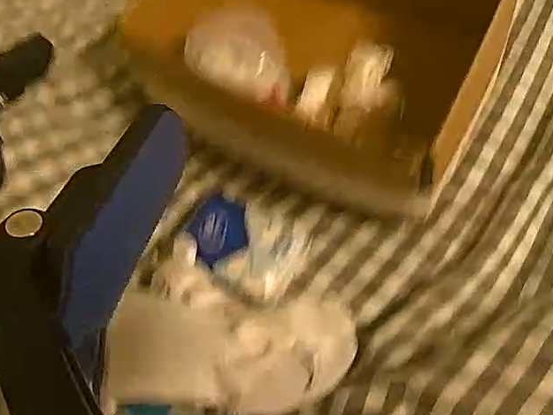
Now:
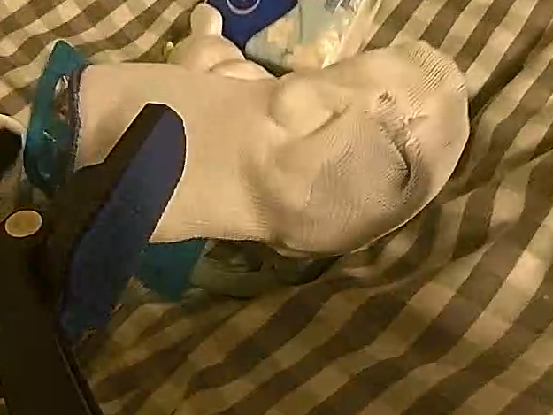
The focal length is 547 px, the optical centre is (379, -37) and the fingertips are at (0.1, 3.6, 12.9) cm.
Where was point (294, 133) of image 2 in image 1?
[242, 353]
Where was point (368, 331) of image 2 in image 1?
out of view
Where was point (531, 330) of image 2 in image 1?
out of view
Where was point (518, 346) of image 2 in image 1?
out of view
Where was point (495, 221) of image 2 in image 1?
[366, 406]
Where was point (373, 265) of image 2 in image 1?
out of view
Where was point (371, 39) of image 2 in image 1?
[300, 275]
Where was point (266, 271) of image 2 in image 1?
out of view
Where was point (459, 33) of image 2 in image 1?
[363, 276]
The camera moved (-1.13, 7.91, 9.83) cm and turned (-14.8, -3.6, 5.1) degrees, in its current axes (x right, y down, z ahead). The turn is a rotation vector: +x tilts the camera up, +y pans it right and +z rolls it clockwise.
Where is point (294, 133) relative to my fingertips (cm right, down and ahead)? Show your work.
Same point in image 1: (242, 353)
Lens distortion: too large to triangulate
Estimated depth ≈ 13.9 cm
Right of the camera ≈ -2.2 cm
Down from the camera ≈ 4.5 cm
From the fingertips = (right, down, depth) - fingertips = (-2.2, 4.5, 13.9) - (0.1, 3.6, 12.9) = (-2.3, 0.9, 1.0) cm
Between the fingers? maybe
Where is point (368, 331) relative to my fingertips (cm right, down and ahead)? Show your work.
Same point in image 1: out of view, so can't triangulate
Estimated depth ≈ 13.0 cm
Right of the camera ≈ -0.3 cm
Down from the camera ≈ 10.5 cm
From the fingertips = (right, down, depth) - fingertips = (-0.3, 10.5, 13.0) - (0.1, 3.6, 12.9) = (-0.4, 6.9, 0.1) cm
Between the fingers? no
